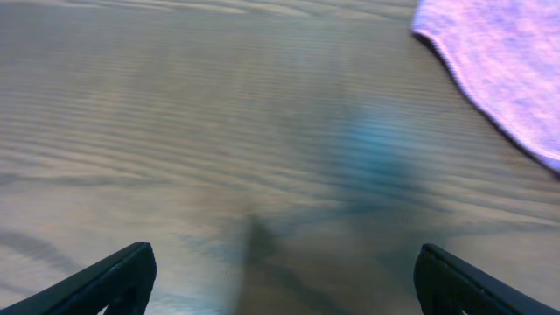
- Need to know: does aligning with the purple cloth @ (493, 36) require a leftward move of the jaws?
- no
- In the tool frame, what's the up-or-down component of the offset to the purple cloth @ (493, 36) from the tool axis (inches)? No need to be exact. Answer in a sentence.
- Seen from the wrist camera, the purple cloth @ (493, 36) sits off the gripper axis vertically, at 2 inches up.
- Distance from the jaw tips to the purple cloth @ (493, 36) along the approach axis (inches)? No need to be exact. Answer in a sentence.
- In the pointing direction, the distance still to close between the jaws and the purple cloth @ (493, 36) is 8 inches.
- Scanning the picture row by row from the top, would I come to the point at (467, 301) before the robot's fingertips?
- No.
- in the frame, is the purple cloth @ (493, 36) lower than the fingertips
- No.
